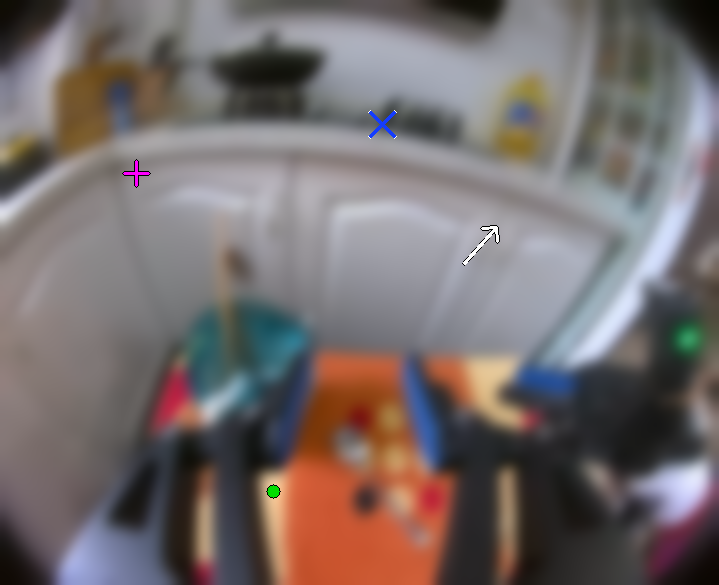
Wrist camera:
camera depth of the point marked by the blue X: 20.7 inches
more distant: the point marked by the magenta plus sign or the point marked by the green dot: the point marked by the magenta plus sign
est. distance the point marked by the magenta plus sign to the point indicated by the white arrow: 32.3 inches
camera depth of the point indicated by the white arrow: 21.6 inches
